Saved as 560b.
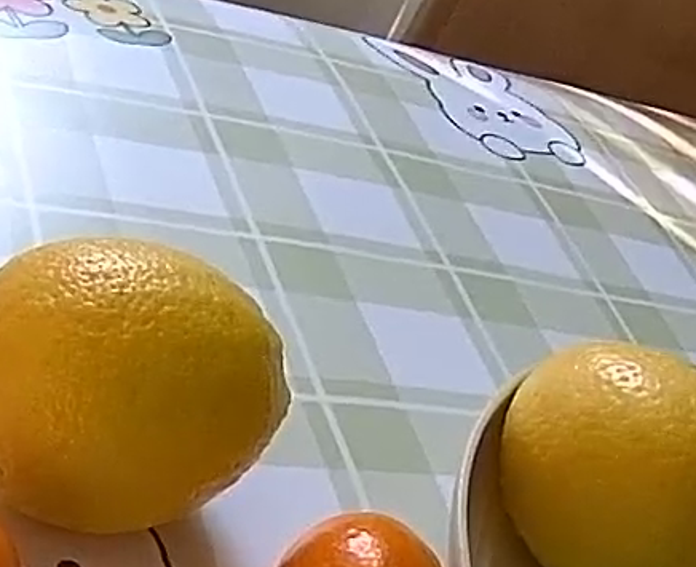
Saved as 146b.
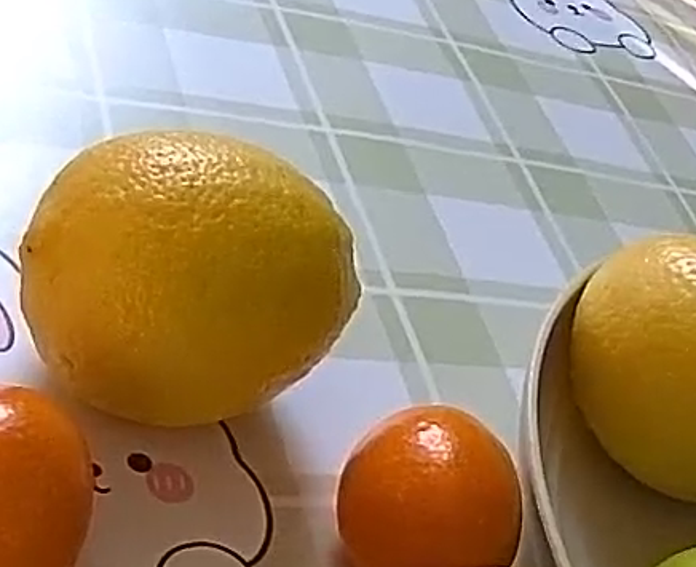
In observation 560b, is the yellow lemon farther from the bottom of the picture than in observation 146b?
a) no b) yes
a
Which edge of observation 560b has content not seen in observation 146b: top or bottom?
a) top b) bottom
a
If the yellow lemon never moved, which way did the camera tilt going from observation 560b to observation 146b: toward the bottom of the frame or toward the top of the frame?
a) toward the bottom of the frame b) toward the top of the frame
a
